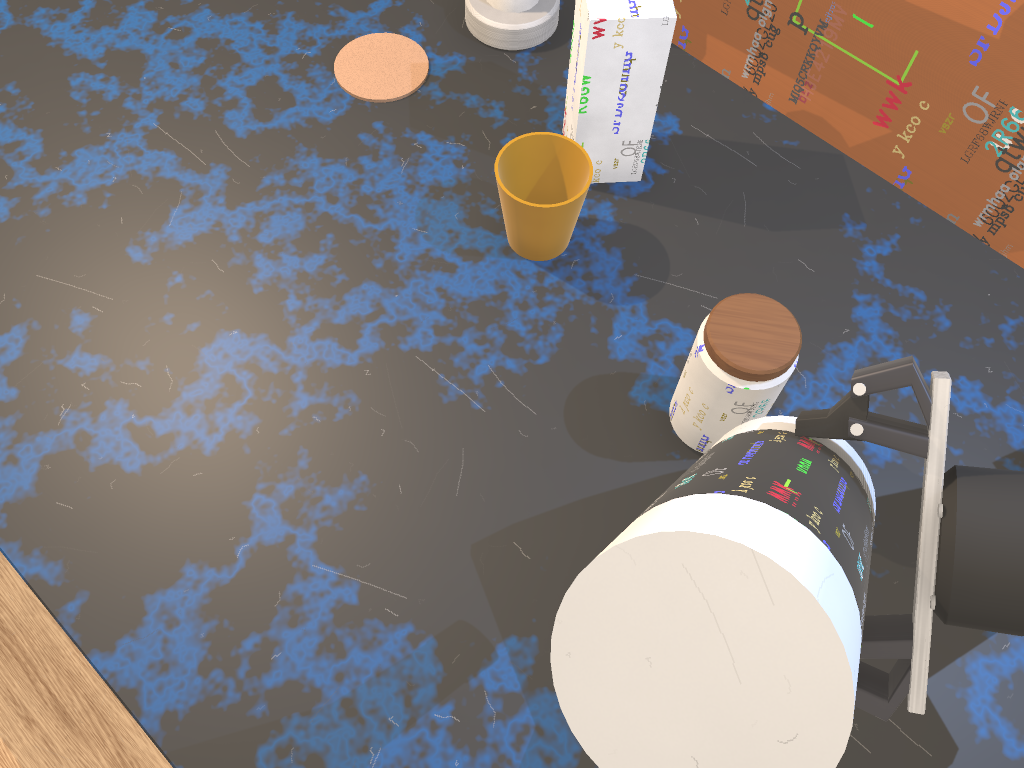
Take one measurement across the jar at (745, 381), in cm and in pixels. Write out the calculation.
Real size: about 7.3 cm
Endpoints: (692, 349), (775, 399)
Apparent size = sqrt((775 - 692)^2 + (399 - 349)^2) = 97 px
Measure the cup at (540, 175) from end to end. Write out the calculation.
Real size: about 11.4 cm
Endpoints: (514, 250), (556, 133)
Apparent size = sqrt((556 - 514)^2 + (250 - 133)^2) = 124 px
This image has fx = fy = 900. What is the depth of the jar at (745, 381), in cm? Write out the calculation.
Distance from the camera = focal length * real size / apparent size = 900 * 7.3 / 97 = 67.7 cm
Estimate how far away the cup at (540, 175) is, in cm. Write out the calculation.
Distance from the camera = focal length * real size / apparent size = 900 * 11.4 / 124 = 82.7 cm
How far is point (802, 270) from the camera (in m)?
0.865
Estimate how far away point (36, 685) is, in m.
1.453
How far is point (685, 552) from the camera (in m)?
0.221
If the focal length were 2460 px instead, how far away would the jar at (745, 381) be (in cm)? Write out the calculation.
Distance from the camera = focal length * real size / apparent size = 2460 * 7.3 / 97 = 185.1 cm
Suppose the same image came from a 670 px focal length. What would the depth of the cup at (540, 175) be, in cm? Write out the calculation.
Distance from the camera = focal length * real size / apparent size = 670 * 11.4 / 124 = 61.6 cm
